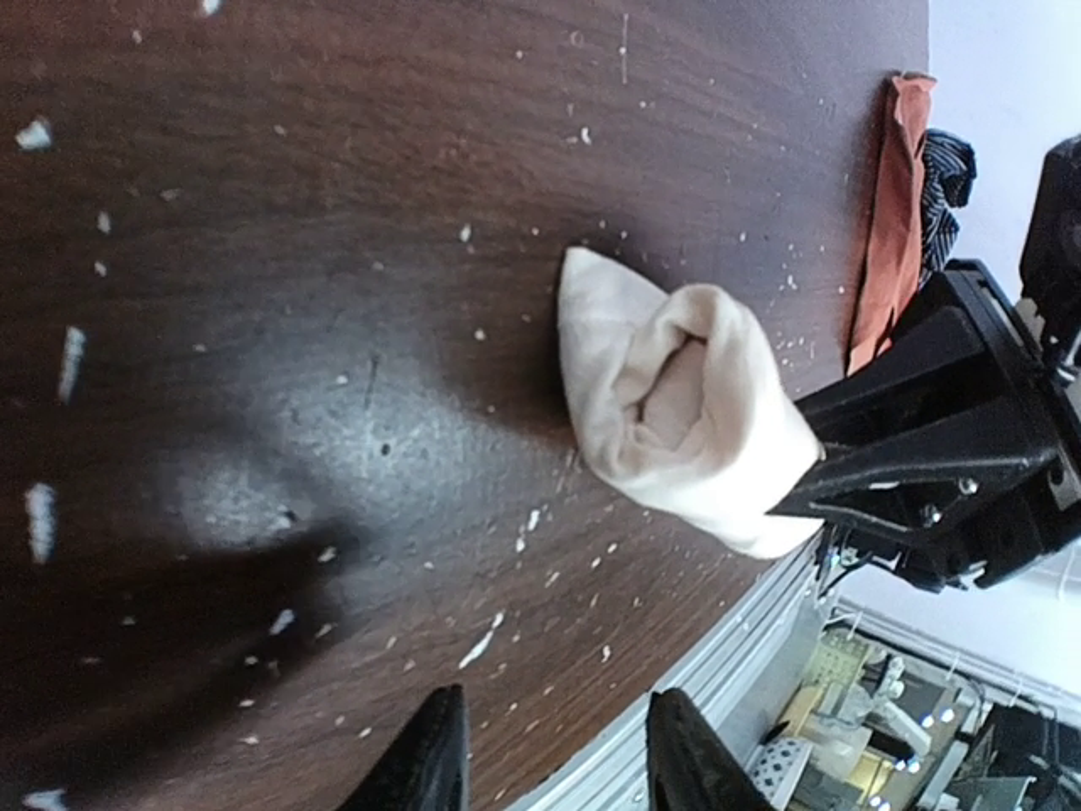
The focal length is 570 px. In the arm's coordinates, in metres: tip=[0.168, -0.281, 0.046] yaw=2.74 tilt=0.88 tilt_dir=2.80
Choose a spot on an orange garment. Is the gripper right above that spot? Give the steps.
Orange garment: pixel (896, 252)
Going straight down, the gripper lands at: (561, 712)
Error right in the picture ≈ 0.373 m
Error up in the picture ≈ 0.063 m
Picture right, in the arm's axes = (cos(yaw), sin(yaw)) = (cos(2.74), sin(2.74)) = (-0.920, 0.391)
Picture up, in the arm's axes = (-sin(yaw), cos(yaw)) = (-0.391, -0.920)
Move = error right × picture right + error up × picture up = 0.373 × (-0.920, 0.391) + 0.063 × (-0.391, -0.920) = (-0.368, 0.088) m
Target = tip + move = (0.168, -0.281) + (-0.368, 0.088) = (-0.200, -0.193) m
Length of the move = √((-0.368)² + 0.088²) = 0.378 m
Lined up (within 0.02 m)? 0.378 ≥ 0.02, so no
